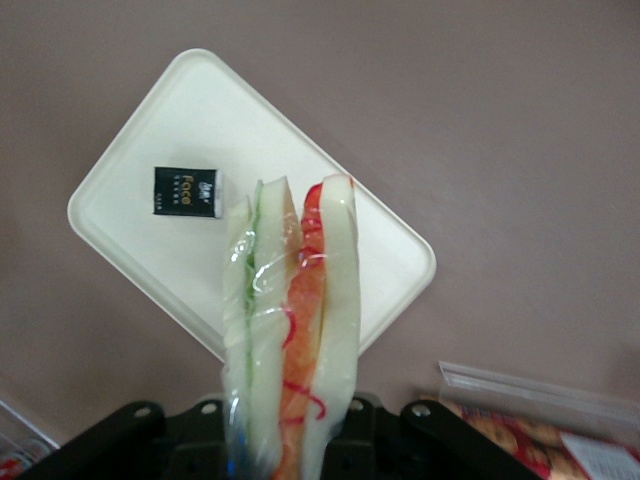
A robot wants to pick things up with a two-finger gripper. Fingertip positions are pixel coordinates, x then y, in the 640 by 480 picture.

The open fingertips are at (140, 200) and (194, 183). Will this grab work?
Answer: No

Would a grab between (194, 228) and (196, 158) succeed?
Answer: Yes

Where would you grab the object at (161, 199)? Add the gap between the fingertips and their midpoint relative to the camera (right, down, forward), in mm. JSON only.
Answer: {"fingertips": [[192, 224], [194, 160]], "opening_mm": 74, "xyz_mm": [-153, -56, 448]}

